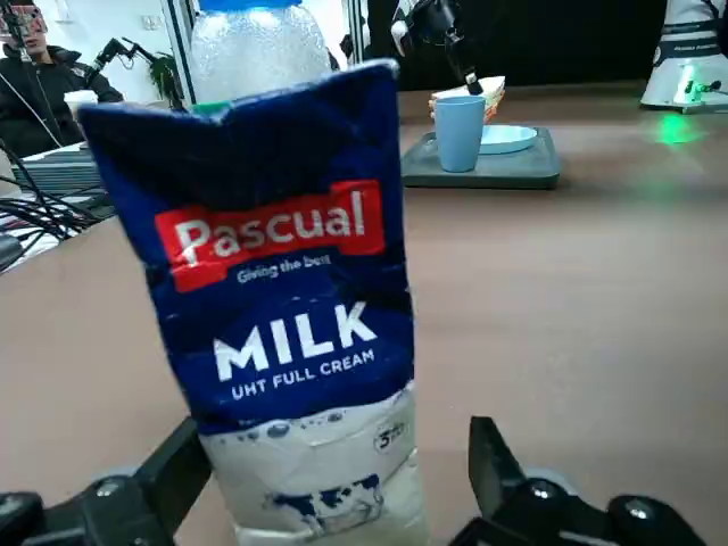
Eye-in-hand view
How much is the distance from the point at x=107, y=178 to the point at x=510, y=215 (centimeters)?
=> Best guess: 50.8 cm.
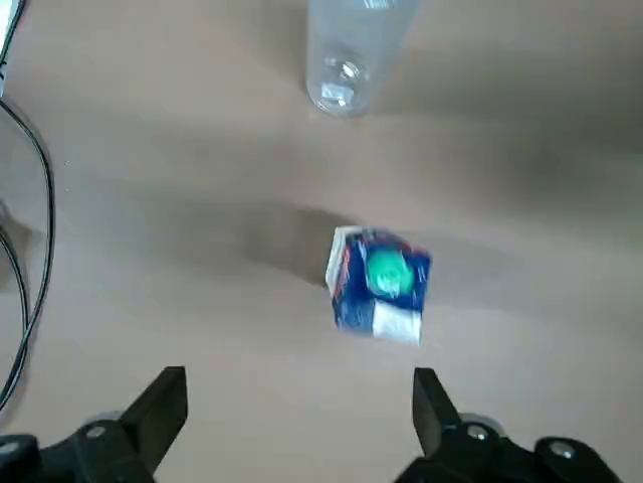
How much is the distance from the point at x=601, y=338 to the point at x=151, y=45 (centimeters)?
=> Best guess: 70.8 cm.
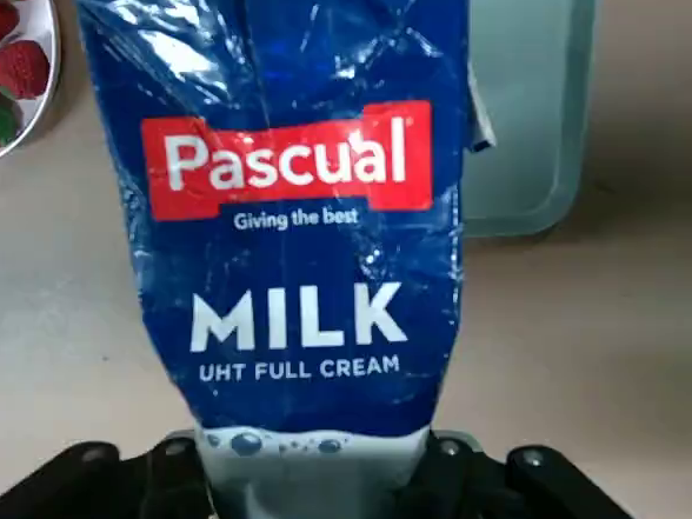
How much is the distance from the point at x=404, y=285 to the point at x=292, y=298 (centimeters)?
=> Best guess: 2.1 cm.
